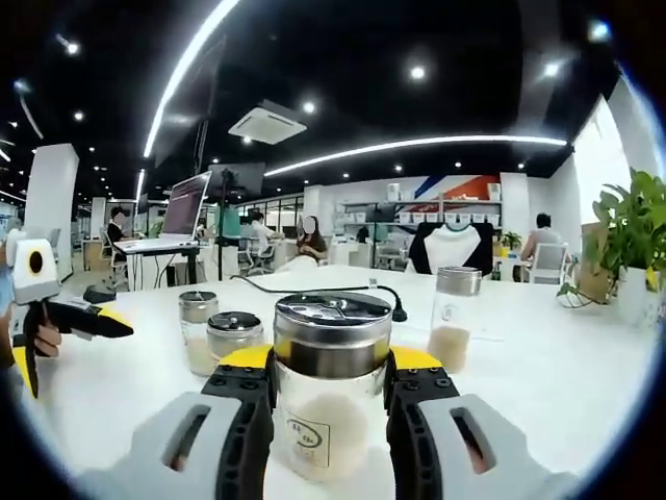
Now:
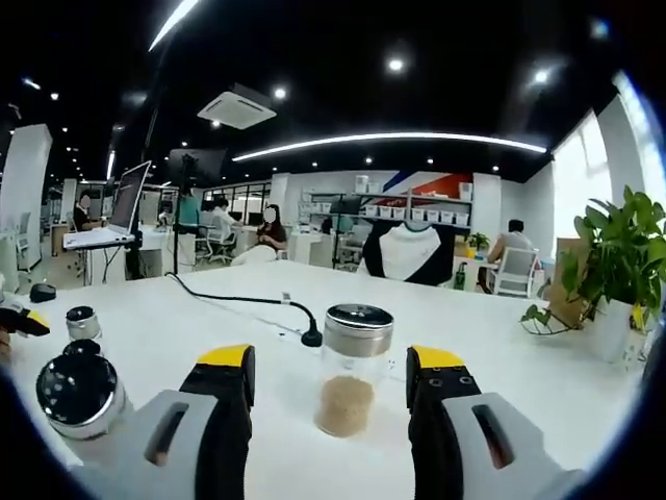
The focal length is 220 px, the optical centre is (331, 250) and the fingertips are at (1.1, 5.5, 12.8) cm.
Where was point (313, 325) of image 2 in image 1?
[398, 303]
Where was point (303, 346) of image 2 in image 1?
[391, 322]
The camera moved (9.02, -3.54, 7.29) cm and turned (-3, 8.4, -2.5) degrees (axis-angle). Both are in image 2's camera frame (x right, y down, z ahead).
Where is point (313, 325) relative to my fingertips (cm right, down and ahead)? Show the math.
Same point in image 1: (398, 303)
Lens distortion: too large to triangulate
Depth ≈ 32.7 cm
Right of the camera ≈ -2.7 cm
Down from the camera ≈ 11.7 cm
Offset = (right, down, depth) − fingertips = (-2.7, 11.7, 32.7) − (1.1, 5.5, 12.8) = (-3.8, 6.2, 19.9) cm
Would closing now pinch that exact spot? no
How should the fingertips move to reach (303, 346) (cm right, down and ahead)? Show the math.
Same point in image 1: (391, 322)
Lens distortion: too large to triangulate
Depth ≈ 31.9 cm
Right of the camera ≈ -4.3 cm
Down from the camera ≈ 15.1 cm
Offset = (right, down, depth) − fingertips = (-4.3, 15.1, 31.9) − (1.1, 5.5, 12.8) = (-5.4, 9.6, 19.1) cm
Would closing now pinch that exact spot? no
